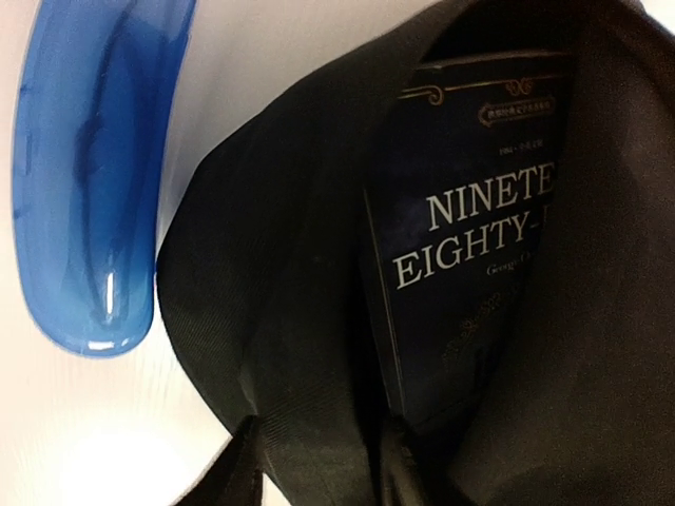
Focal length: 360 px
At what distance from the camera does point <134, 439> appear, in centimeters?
roughly 18.3 cm
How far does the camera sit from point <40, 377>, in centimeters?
roughly 14.2 cm
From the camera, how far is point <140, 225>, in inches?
roughly 5.5 in
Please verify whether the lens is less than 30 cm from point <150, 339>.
yes
